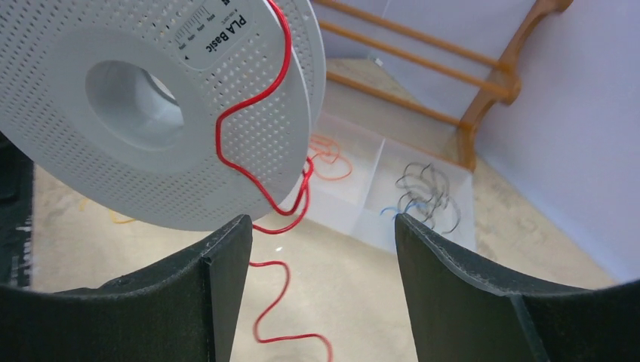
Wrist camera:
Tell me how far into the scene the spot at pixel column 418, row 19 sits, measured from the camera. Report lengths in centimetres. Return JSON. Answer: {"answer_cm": 74.4}
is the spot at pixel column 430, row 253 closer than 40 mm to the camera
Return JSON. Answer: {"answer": false}
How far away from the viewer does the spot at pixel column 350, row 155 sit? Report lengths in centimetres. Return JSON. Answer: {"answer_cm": 54.2}
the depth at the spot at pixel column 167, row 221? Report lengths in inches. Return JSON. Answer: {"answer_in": 9.4}
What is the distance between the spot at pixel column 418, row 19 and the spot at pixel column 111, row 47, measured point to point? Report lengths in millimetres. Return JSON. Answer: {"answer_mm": 739}
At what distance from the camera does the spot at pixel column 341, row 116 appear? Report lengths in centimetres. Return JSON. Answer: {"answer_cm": 62.9}
